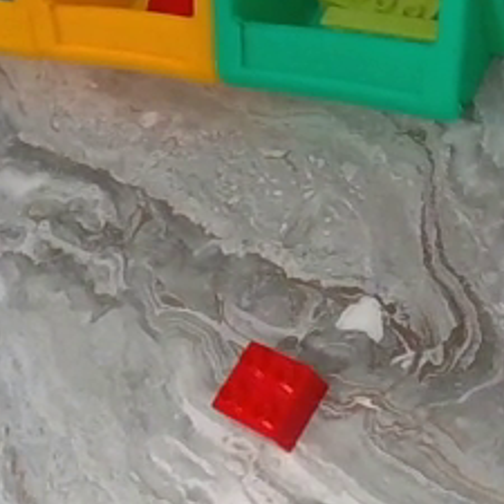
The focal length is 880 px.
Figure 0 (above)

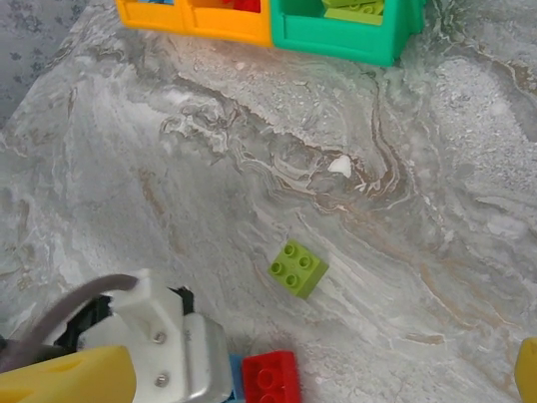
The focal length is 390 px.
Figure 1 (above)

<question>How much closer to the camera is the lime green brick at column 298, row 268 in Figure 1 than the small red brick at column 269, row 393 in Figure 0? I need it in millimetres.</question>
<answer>51</answer>
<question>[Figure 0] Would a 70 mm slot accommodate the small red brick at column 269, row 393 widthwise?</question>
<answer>Yes</answer>
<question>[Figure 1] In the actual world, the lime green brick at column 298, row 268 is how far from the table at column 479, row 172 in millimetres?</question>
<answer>148</answer>
